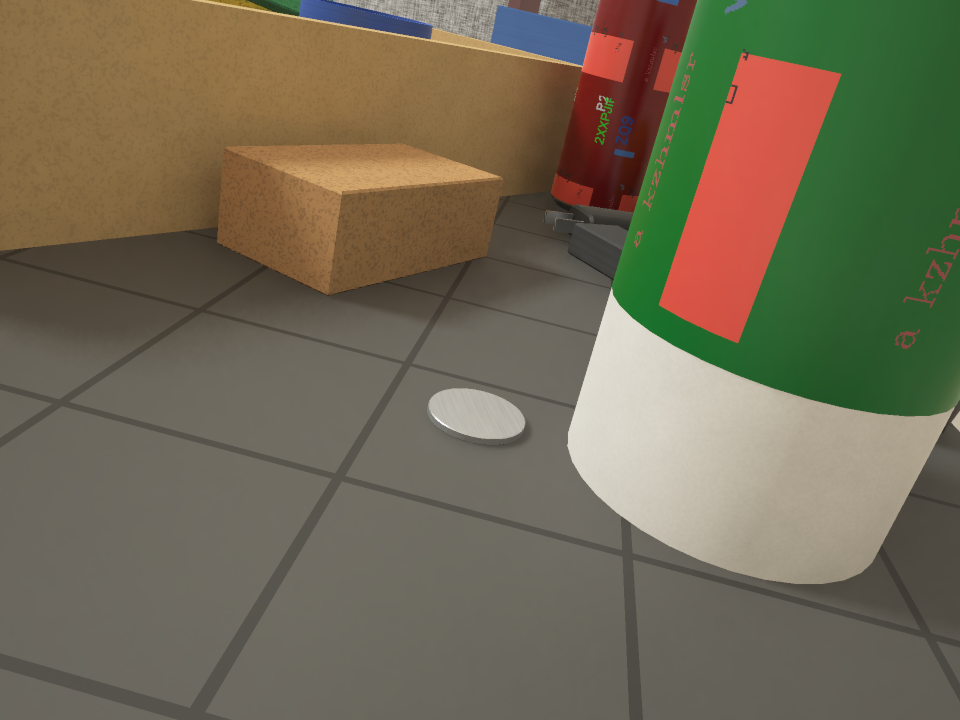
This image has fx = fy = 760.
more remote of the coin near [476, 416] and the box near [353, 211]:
the box
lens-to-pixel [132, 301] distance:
8.2 in
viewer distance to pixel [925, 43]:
4.5 in
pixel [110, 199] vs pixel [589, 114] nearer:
pixel [110, 199]
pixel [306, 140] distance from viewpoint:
11.7 in
